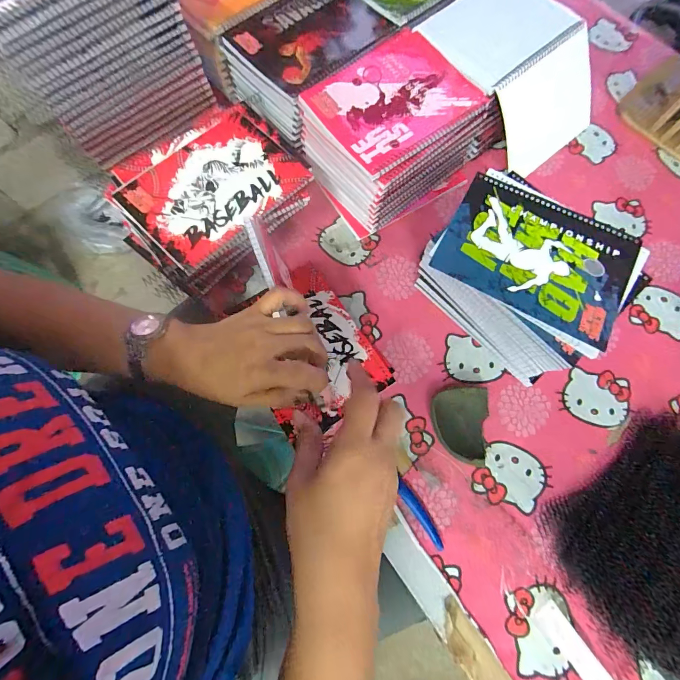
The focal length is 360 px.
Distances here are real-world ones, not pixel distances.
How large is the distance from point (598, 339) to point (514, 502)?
209 millimetres

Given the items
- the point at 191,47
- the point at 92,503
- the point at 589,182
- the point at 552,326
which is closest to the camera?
the point at 92,503

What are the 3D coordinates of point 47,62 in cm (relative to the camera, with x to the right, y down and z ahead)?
(-32.3, -30.8, 39.2)

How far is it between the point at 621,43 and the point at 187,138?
2.470 ft

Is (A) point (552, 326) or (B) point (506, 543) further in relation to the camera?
(B) point (506, 543)

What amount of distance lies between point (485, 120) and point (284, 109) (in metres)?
0.279

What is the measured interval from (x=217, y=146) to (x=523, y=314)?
0.426 metres

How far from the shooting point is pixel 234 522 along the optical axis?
0.427m

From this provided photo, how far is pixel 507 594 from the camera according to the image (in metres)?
0.409

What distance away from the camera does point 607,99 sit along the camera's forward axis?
0.586 meters

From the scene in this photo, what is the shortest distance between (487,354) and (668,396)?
227 millimetres

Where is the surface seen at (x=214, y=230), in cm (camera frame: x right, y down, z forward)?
(-14.9, -13.0, 42.7)

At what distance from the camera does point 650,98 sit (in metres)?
0.583

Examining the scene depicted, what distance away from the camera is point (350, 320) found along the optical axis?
47.8 centimetres

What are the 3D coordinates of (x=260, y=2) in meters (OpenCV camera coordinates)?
(-0.113, -0.483, 0.499)

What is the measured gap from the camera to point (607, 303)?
1.247 feet

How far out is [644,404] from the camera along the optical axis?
1.508 feet

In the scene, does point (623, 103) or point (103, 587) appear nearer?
point (103, 587)

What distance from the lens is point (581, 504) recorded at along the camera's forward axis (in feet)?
1.399

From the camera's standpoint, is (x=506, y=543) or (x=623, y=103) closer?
(x=506, y=543)

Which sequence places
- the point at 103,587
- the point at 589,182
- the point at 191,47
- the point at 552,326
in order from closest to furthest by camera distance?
the point at 103,587, the point at 552,326, the point at 191,47, the point at 589,182

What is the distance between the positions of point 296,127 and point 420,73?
0.178 meters

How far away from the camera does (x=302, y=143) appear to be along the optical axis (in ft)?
1.685
